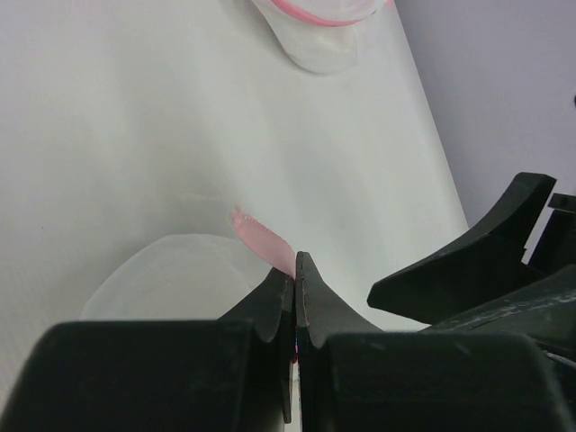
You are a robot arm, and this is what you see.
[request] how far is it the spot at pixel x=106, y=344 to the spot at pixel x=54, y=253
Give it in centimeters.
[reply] 25.4
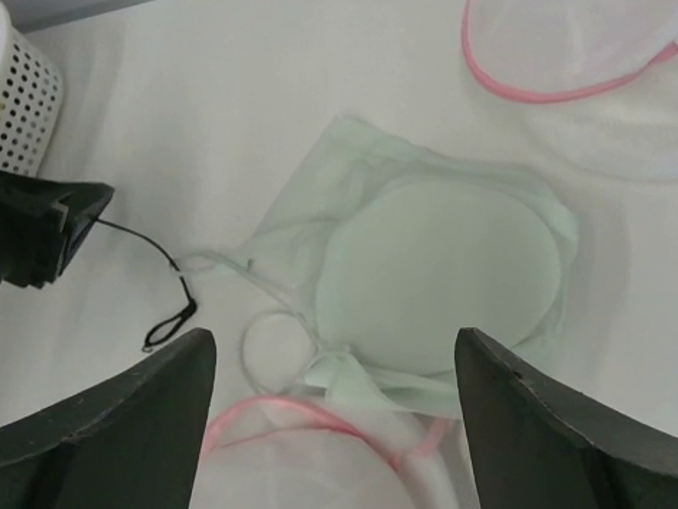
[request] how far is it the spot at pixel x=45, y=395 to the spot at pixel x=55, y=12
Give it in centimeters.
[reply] 42.9
